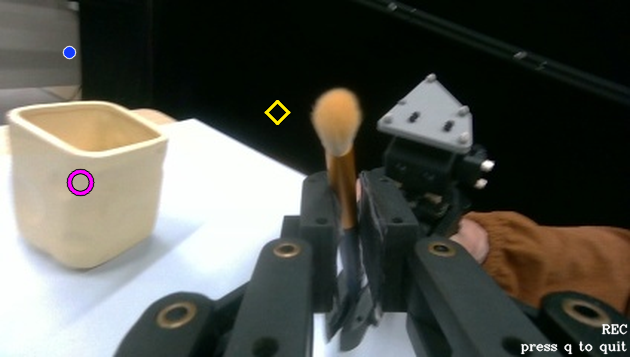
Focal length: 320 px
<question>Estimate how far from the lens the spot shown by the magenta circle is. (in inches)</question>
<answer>Approximately 8.6 inches.</answer>
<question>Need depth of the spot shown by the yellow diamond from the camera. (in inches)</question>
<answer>Approximately 46.6 inches.</answer>
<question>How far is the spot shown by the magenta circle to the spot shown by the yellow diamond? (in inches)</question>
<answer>Approximately 39.2 inches.</answer>
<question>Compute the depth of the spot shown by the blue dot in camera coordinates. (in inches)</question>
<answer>Approximately 56.8 inches.</answer>
